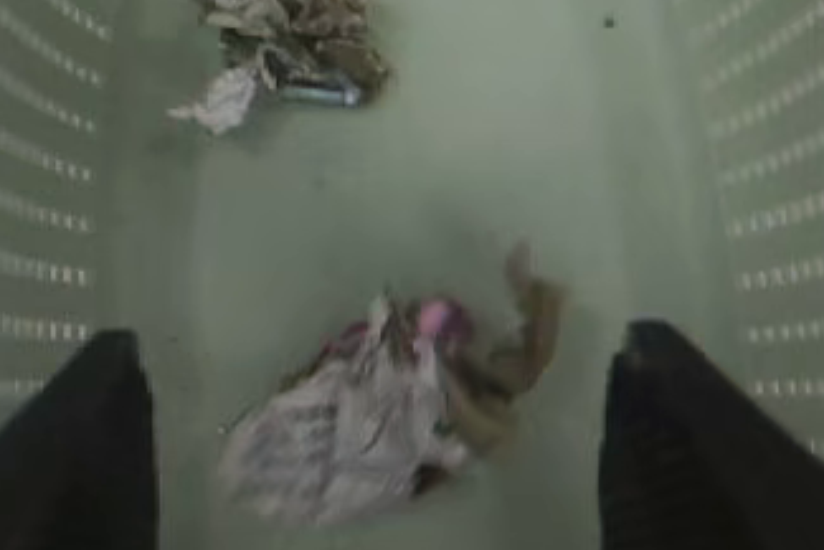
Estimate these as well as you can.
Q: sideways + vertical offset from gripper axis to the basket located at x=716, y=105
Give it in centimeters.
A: 7.3 cm right, then 3.3 cm down
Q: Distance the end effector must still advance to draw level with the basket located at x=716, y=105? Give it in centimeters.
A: 13.0 cm
